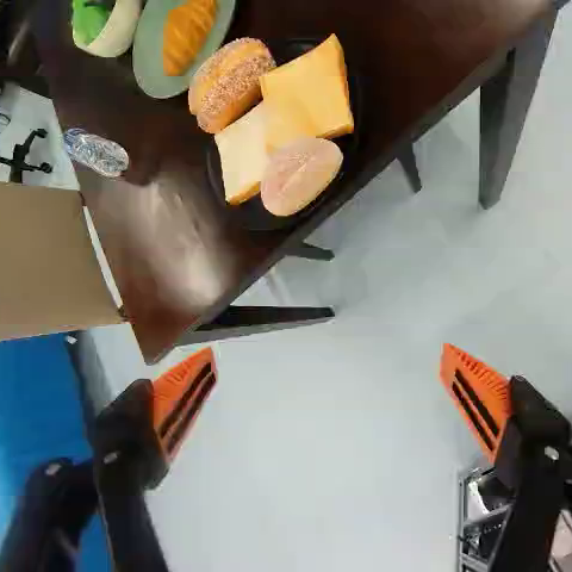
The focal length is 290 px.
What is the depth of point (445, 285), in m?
1.01
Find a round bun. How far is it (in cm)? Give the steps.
Position in the image: (224, 89)
Edges: (194, 114), (267, 49)
Apparent size = sqrt((267 - 194)^2 + (114 - 49)^2) = 98 px
Actual size: about 12.9 cm
Distance = focal length * actual size / apparent size = 290 * 12.9 / 98 = 38.2 cm
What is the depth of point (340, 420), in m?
1.15
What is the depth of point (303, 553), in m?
1.21
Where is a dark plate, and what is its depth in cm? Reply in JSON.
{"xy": [250, 215], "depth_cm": 40.7}
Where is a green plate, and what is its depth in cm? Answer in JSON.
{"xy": [157, 86], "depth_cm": 50.2}
